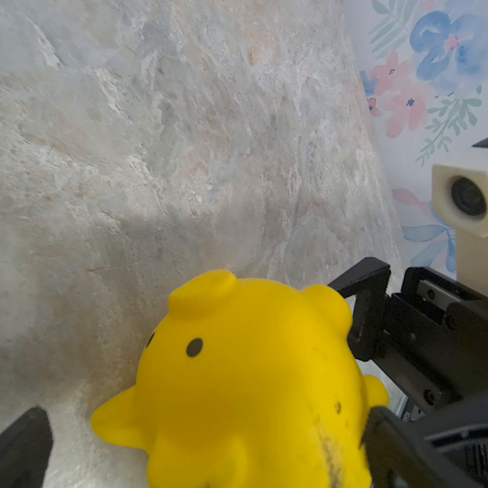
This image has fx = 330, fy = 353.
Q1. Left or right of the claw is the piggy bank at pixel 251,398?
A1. right

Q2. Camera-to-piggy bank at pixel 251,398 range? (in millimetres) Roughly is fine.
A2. approx. 109 mm

